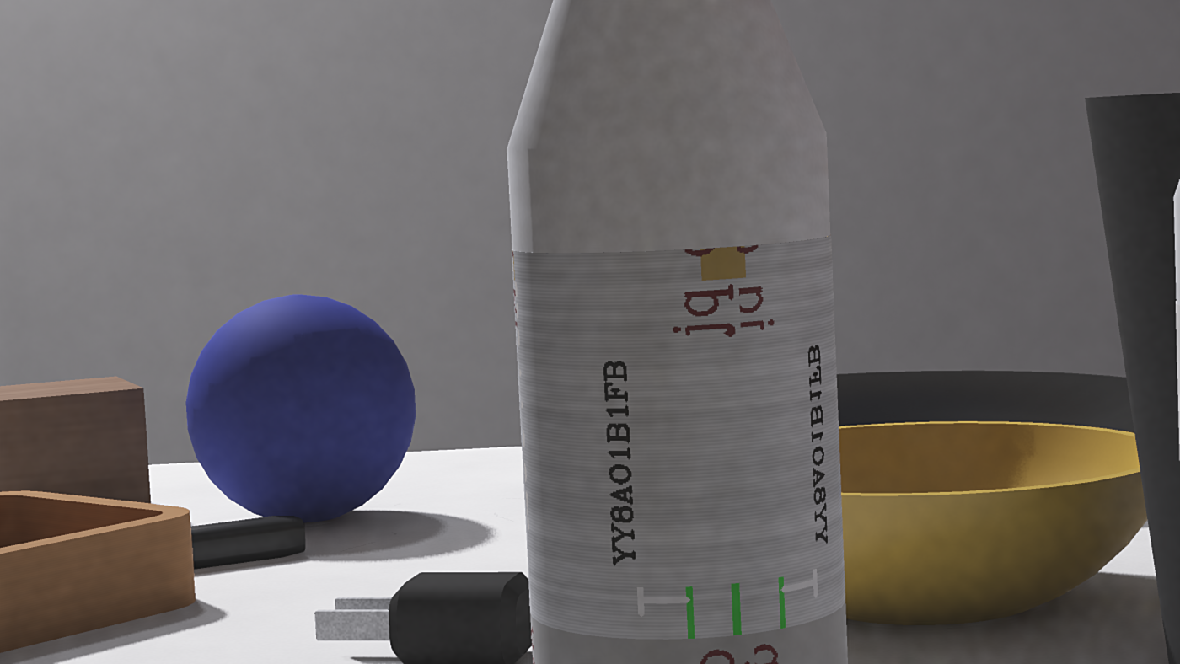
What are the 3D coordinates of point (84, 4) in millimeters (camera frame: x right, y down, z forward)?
(-741, -481, 3324)

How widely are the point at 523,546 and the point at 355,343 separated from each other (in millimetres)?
80

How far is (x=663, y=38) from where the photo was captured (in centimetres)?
32.7

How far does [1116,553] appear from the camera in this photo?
0.490 metres

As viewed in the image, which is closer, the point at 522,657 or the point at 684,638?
the point at 684,638

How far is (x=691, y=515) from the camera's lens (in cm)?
32.7

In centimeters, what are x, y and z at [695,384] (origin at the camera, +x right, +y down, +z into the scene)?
(1.5, 0.8, 32.6)

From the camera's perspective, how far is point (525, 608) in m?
0.475

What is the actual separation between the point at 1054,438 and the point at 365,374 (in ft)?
0.651

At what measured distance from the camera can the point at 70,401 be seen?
683mm

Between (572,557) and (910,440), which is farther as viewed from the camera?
(910,440)

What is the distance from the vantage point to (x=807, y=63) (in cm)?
355.8

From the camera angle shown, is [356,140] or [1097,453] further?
[356,140]

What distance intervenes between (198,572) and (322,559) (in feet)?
0.109

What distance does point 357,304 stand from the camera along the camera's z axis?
11.289 feet

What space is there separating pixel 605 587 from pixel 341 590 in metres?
0.240

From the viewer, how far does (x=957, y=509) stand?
1.505ft
